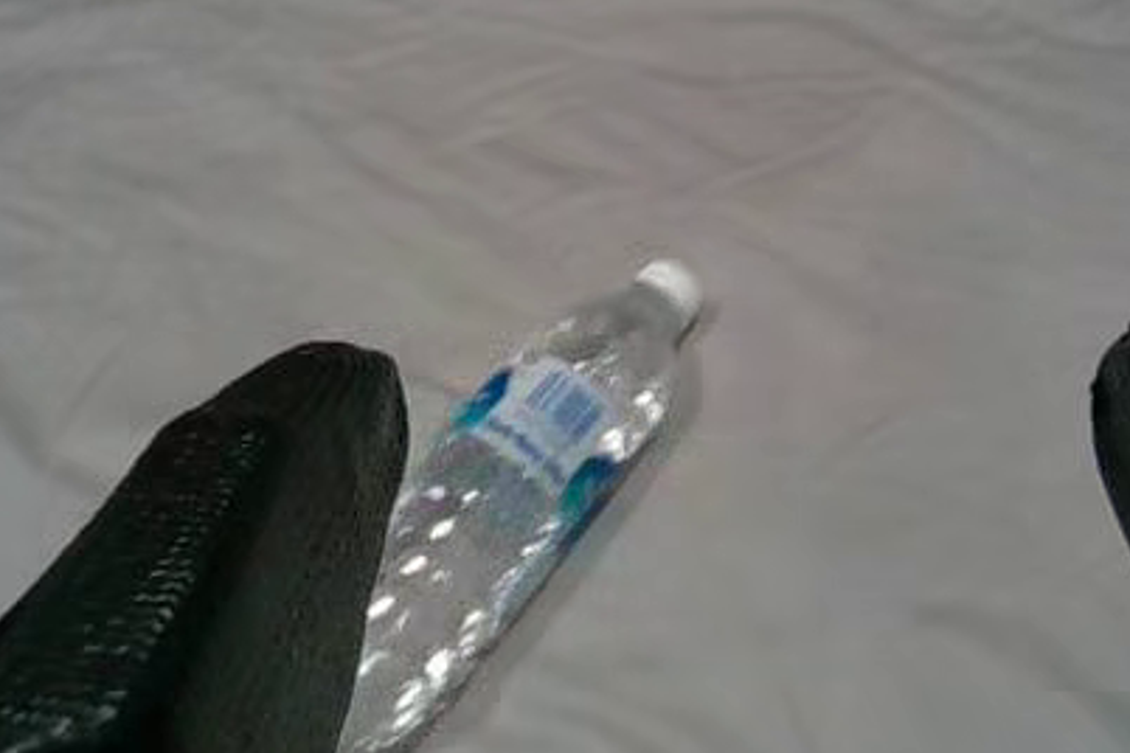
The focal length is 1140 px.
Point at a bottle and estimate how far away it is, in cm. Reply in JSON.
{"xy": [510, 484], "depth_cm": 36.4}
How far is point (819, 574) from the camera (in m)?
0.363
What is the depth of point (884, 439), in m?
0.398
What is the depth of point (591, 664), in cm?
34.7
